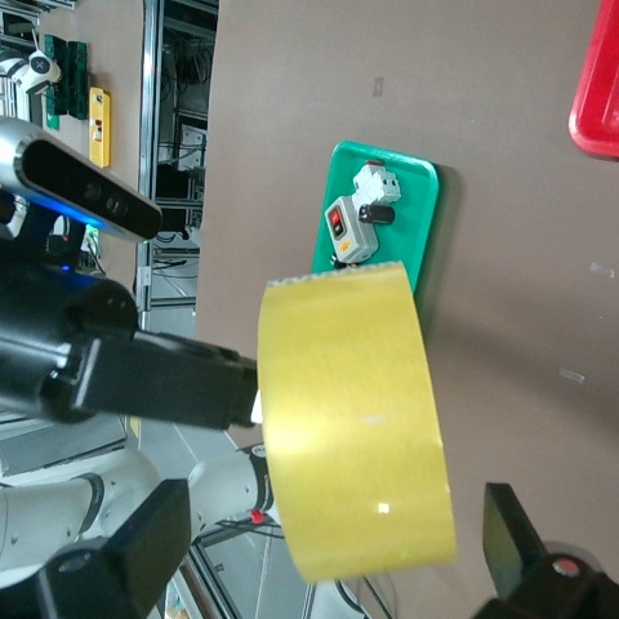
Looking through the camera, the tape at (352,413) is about 14.8 centimeters away.
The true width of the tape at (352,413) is 5.3 centimeters.
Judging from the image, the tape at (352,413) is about 10.2 centimeters long.
